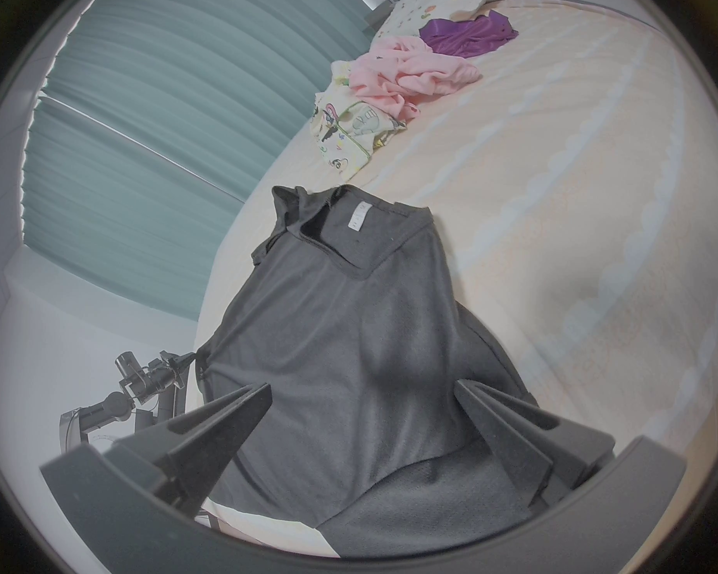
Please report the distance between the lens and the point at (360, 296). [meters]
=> 0.17 meters
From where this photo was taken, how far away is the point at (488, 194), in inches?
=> 5 inches
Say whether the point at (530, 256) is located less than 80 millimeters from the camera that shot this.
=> no
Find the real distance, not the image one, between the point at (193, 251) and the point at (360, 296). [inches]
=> 81 inches
